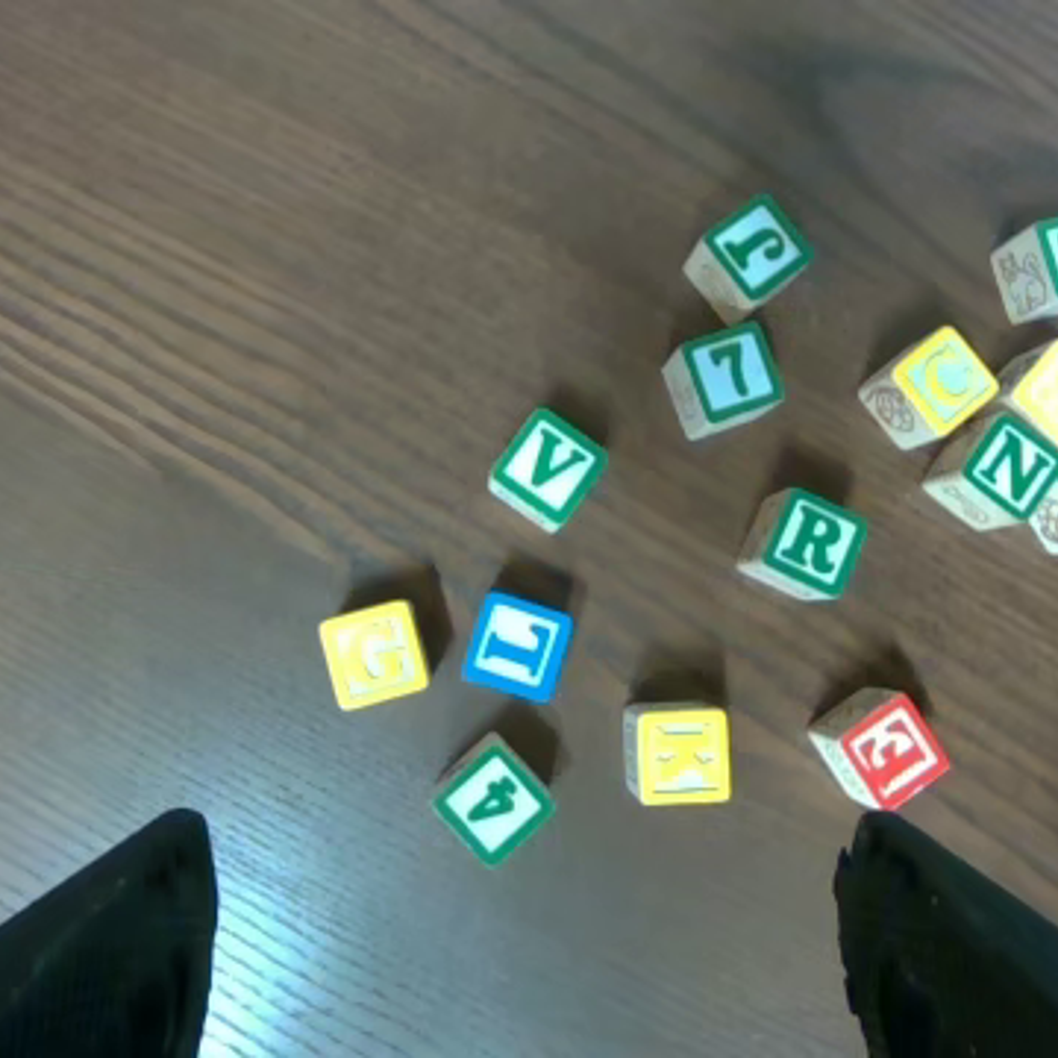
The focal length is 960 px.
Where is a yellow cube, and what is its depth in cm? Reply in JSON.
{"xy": [374, 648], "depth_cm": 31.4}
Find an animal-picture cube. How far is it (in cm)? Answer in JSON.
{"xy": [721, 368], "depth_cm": 32.9}
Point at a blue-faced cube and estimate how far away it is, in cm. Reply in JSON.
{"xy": [524, 630], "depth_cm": 31.7}
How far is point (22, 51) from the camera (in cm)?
35.7
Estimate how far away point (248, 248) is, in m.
0.35
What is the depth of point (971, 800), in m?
0.35
